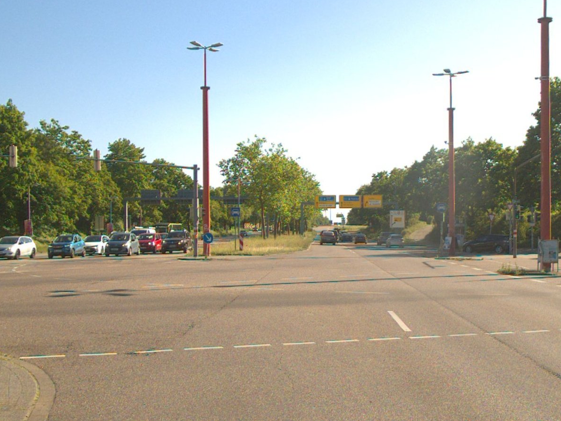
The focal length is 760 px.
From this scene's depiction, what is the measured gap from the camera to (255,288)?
2104 cm

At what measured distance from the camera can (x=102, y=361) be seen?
9489mm

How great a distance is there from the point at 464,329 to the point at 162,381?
601cm

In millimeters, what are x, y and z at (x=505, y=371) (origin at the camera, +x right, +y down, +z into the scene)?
(2598, 1770, 8633)

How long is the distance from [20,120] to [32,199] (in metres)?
10.1

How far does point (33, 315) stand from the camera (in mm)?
14376

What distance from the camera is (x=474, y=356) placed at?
9693mm

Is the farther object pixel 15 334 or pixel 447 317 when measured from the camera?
pixel 447 317

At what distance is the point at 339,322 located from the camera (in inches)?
524

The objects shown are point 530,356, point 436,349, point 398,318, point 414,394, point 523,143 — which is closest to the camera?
point 414,394

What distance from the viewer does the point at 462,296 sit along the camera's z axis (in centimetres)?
1888

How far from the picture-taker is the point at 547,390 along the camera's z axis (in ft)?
25.0

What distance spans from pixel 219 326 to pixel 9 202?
215 ft

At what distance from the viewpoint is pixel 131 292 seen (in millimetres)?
19724

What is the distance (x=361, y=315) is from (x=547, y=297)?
20.5 ft

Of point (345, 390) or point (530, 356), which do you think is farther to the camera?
point (530, 356)

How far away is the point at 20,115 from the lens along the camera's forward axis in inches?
2793

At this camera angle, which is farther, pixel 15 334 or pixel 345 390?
pixel 15 334

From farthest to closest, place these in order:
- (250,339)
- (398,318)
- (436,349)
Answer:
(398,318) → (250,339) → (436,349)

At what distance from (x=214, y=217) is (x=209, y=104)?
829 cm

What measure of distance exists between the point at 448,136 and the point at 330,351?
46.4 m

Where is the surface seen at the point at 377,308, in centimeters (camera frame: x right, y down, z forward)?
(201, 194, 1572)

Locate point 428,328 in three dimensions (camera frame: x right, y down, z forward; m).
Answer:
(2.45, 1.87, 12.47)
